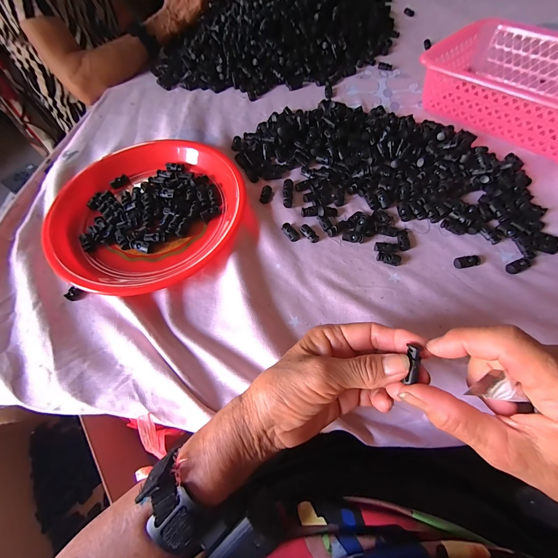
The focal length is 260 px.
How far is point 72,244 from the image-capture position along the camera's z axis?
1.109 feet

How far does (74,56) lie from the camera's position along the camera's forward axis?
0.49 metres

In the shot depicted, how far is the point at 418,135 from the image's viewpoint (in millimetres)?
394

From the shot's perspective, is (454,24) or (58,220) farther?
(454,24)

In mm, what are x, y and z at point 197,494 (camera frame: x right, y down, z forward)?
(-55, 146, 177)

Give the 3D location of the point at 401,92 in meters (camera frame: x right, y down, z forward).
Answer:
(0.229, -0.349, 0.489)

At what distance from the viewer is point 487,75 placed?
476mm

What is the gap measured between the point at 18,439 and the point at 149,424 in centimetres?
67.9

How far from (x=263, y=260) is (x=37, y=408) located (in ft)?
0.93

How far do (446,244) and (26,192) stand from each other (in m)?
0.60

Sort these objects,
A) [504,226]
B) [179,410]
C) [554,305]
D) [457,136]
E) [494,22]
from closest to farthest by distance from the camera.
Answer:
[179,410] → [554,305] → [504,226] → [457,136] → [494,22]

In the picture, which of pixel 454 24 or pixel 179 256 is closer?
pixel 179 256

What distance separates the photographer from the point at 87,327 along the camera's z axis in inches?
11.72

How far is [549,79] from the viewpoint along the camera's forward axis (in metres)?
0.44

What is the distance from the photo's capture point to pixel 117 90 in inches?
20.61

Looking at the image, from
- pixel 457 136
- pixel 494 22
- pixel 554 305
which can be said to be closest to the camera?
pixel 554 305

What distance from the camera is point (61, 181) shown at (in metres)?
0.39

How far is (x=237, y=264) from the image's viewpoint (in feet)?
1.04

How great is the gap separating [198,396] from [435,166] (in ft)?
1.46

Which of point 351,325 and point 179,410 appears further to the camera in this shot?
point 179,410

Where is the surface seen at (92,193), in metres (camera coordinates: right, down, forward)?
(-0.268, -0.123, 0.378)

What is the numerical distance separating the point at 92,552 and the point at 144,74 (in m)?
0.73

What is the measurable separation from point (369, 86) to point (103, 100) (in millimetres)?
514
